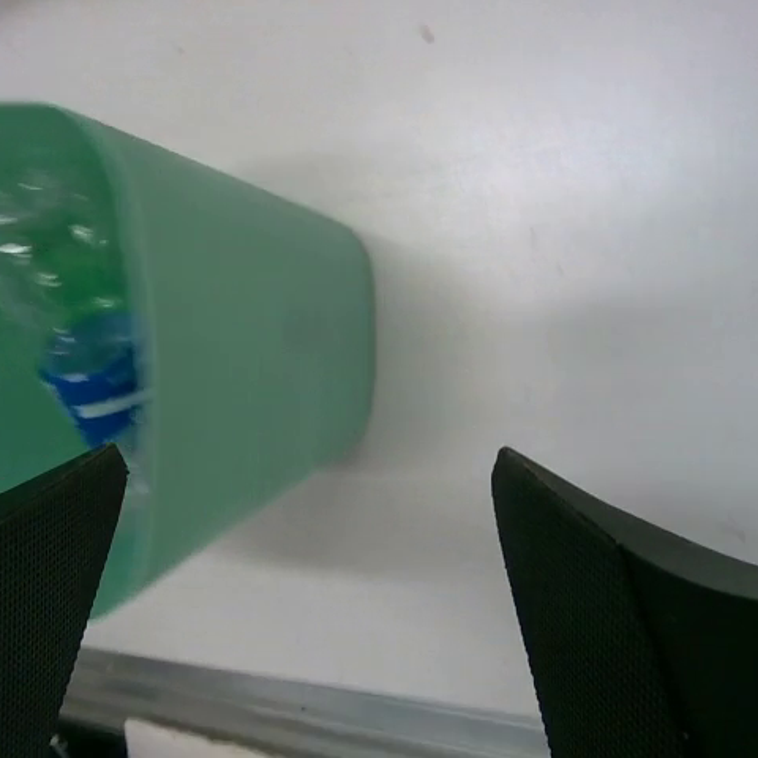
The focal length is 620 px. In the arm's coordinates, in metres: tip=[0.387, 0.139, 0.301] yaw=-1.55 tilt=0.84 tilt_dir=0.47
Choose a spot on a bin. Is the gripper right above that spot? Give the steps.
Bin: at (250, 288)
Spot straight below the gripper: (518, 355)
Error right in the picture: about -0.088 m
Error up in the picture: about 0.041 m
Picture right, in the arm's axes = (cos(yaw), sin(yaw)) = (cos(-1.55), sin(-1.55)) = (0.021, -1.000)
Picture up, in the arm's axes = (-sin(yaw), cos(yaw)) = (1.000, 0.021)
Move = error right * picture right + error up * picture up = -0.088 * (0.021, -1.000) + 0.041 * (1.000, 0.021) = (0.039, 0.089) m
Target = tip + move = (0.387, 0.139) + (0.039, 0.089) = (0.426, 0.228) m
Length of the move = sqrt(0.039^2 + 0.089^2) = 0.097 m
Lined up (within 0.02 m)? 0.097 >= 0.02, so no
